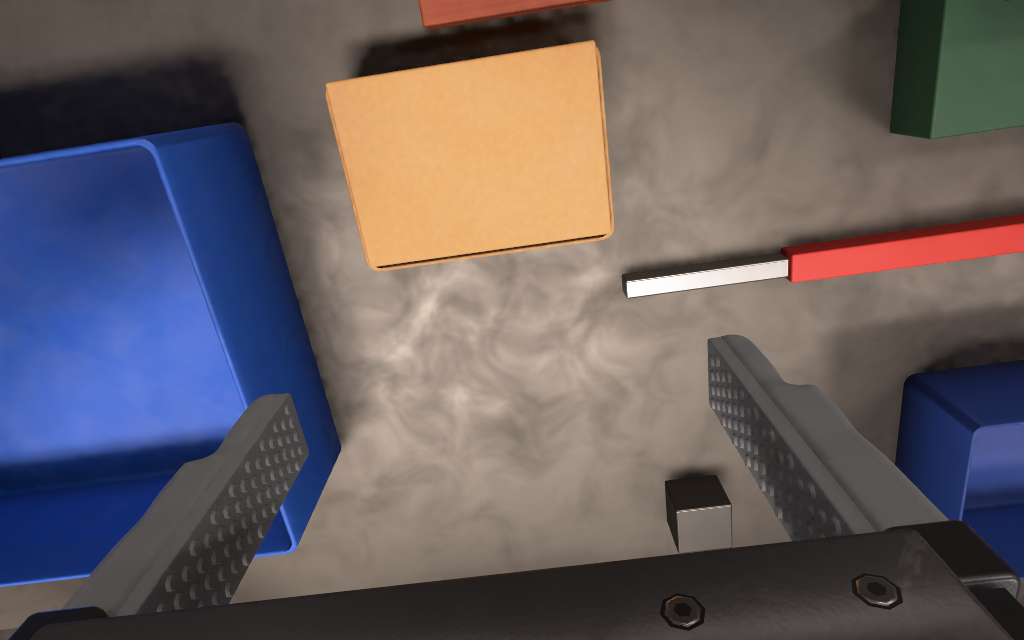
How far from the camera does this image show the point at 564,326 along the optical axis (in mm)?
519

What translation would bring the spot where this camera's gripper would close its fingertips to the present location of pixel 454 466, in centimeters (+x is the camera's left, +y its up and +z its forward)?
(5.1, -11.8, 41.0)

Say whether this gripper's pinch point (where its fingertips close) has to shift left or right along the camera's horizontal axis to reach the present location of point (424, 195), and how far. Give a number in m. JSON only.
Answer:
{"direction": "left", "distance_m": 0.057}

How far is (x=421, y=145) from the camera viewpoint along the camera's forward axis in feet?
1.312

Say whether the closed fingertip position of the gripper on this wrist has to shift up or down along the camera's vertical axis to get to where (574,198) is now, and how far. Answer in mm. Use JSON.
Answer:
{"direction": "up", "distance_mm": 104}

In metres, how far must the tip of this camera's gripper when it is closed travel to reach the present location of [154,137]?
0.300

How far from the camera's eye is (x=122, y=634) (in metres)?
0.074

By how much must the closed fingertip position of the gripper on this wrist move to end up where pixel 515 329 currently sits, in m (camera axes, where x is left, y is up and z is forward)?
(-0.006, 0.013, 0.357)

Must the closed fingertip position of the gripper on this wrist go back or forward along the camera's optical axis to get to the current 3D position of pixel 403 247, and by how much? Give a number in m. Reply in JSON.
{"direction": "forward", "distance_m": 0.263}

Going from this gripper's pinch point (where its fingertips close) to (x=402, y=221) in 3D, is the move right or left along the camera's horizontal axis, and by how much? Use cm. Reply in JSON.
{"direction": "left", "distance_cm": 7.3}

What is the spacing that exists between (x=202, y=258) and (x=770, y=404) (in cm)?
34.9

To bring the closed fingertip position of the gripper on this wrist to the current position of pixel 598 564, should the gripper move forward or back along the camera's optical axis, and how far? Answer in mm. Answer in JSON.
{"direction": "back", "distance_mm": 89}

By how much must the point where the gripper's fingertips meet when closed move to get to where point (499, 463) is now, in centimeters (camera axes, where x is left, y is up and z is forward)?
(0.9, -11.5, 40.9)

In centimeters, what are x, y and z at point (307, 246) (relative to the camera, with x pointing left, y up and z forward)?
(16.7, 6.0, 49.3)

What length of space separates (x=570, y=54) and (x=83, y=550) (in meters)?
0.525

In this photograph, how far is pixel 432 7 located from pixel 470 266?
0.191 meters

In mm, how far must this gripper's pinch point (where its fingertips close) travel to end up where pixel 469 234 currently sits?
273

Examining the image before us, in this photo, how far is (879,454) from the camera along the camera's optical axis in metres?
0.104

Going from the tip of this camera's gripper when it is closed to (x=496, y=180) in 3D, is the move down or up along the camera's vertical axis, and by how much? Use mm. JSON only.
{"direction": "up", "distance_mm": 115}

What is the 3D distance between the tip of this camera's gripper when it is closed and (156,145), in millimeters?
291
